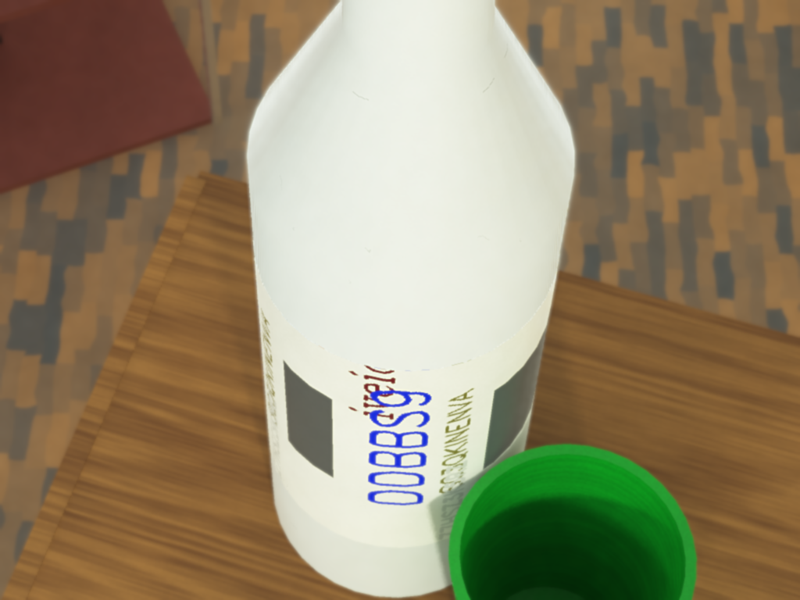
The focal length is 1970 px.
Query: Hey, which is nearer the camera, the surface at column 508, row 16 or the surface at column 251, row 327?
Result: the surface at column 251, row 327
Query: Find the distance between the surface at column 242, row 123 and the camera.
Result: 203.9 centimeters
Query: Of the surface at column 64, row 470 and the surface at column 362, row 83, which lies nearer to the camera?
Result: the surface at column 362, row 83
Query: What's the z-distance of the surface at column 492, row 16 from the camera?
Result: 40.2 centimeters
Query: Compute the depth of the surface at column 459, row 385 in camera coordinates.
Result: 47.9 centimeters
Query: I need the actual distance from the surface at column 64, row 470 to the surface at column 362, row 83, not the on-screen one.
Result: 25.0 centimeters
